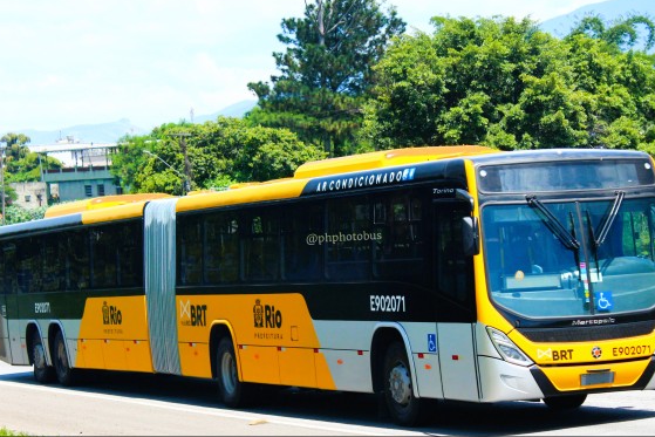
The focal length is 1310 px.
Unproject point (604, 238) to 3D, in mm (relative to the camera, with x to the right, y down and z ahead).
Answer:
(2919, 210, 13767)

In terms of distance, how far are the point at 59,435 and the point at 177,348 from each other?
16.9ft

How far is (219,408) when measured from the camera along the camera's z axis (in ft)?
63.2

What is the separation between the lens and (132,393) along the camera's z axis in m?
23.2

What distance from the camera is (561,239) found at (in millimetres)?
13606

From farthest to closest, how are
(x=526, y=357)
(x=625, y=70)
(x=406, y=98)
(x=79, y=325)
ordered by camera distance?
(x=625, y=70) > (x=406, y=98) > (x=79, y=325) > (x=526, y=357)

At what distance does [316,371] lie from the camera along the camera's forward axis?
16823 millimetres

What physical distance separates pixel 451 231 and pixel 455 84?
4442cm

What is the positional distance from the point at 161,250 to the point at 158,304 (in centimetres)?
90

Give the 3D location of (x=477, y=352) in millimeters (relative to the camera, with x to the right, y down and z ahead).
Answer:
(1538, 1370, 13374)

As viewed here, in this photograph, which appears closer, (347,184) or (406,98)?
(347,184)

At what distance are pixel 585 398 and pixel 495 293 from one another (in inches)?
116

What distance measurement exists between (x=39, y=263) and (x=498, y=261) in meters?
15.0

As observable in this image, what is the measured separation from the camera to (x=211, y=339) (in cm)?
1974

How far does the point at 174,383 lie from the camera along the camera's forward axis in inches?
993

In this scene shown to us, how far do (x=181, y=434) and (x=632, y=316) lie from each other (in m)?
5.46

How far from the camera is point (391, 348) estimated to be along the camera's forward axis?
49.8 feet

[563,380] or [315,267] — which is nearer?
[563,380]

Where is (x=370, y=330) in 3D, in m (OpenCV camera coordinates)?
(0.51, 1.33, 15.48)

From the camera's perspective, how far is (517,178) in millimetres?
13799

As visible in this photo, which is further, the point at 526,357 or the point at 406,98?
the point at 406,98

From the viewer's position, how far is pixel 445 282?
14.0 metres

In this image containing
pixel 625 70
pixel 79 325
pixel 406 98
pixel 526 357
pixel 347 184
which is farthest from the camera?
pixel 625 70
